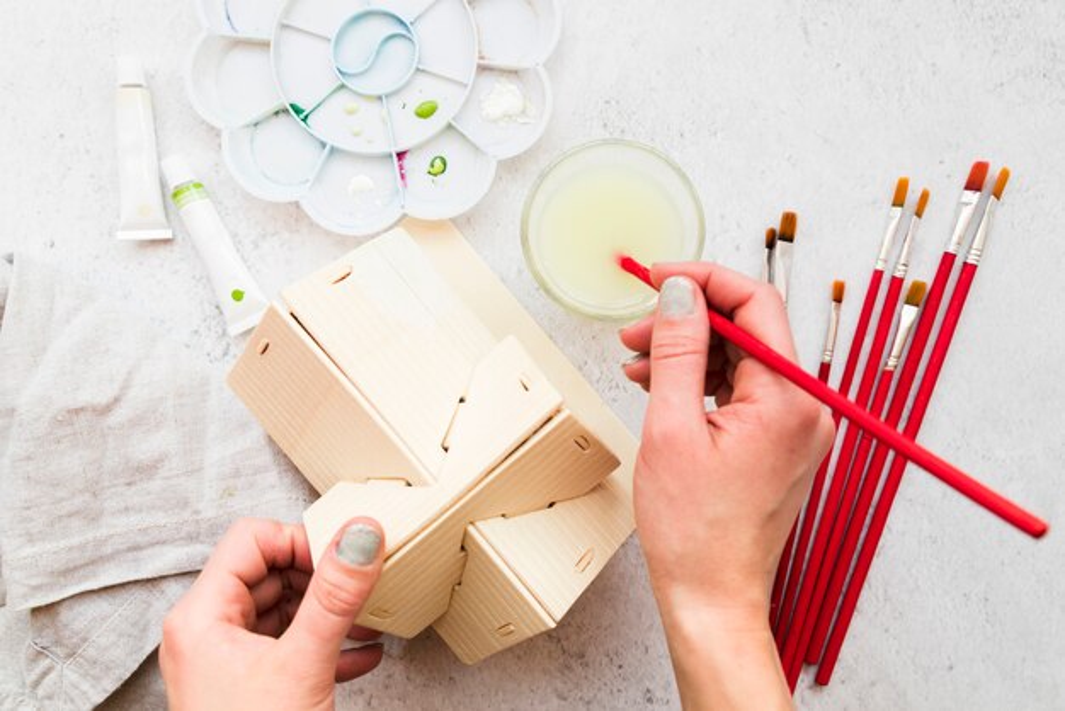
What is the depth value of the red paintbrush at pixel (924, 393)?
66.6 centimetres.
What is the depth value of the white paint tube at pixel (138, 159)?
68.3 centimetres.
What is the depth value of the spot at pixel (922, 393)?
66.6 centimetres.
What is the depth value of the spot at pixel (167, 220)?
69.0 centimetres.
